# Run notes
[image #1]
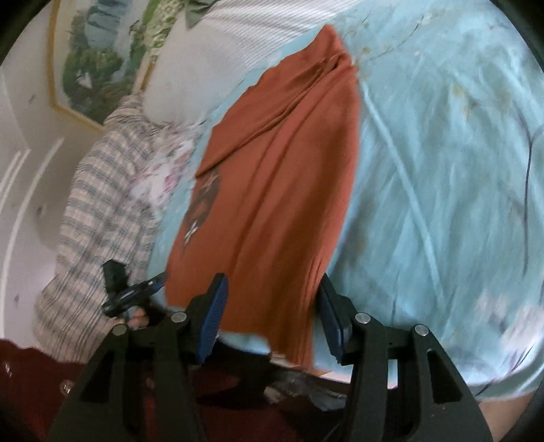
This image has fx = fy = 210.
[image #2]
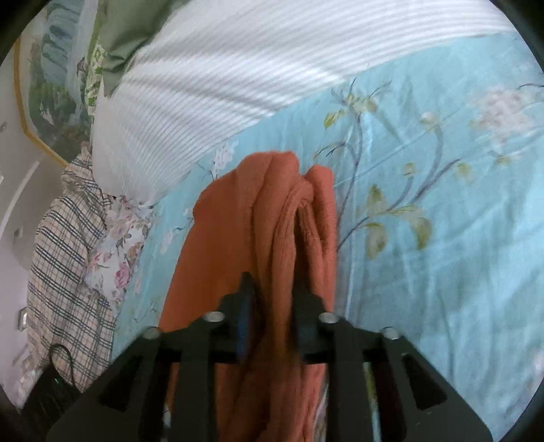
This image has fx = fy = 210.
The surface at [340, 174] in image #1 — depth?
Looks like 13.6 cm.
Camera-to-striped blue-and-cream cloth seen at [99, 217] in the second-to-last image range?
Estimated at 60.8 cm.
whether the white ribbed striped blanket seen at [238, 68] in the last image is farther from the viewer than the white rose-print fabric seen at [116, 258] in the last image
No.
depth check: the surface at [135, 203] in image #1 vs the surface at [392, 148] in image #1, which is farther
It would be the surface at [135, 203] in image #1.
